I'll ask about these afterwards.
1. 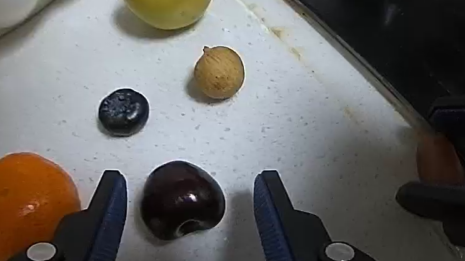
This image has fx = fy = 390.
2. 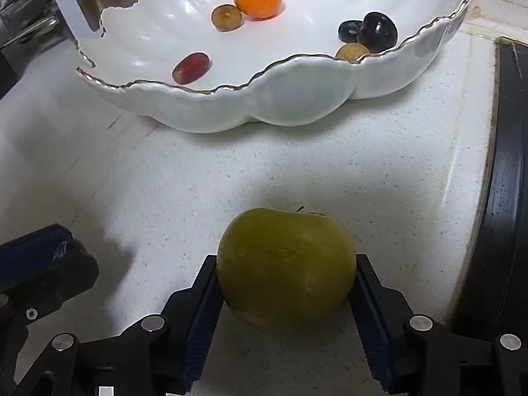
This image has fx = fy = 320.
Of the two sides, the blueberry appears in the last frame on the right.
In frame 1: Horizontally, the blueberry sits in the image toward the left.
